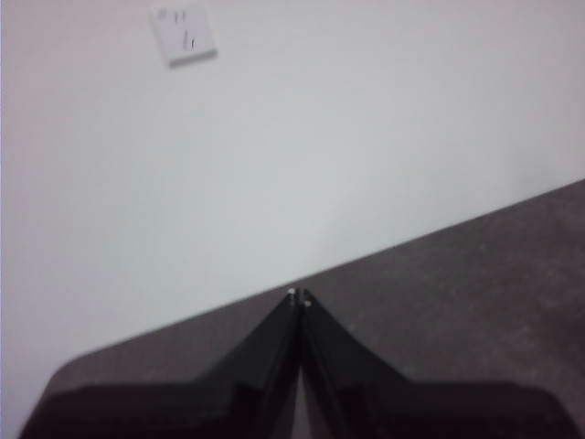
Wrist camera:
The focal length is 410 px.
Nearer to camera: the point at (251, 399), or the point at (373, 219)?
The point at (251, 399)
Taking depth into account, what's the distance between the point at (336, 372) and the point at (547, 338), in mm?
574 mm
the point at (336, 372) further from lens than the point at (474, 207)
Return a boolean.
False
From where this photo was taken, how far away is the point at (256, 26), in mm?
736 mm
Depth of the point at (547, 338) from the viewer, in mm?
545 mm
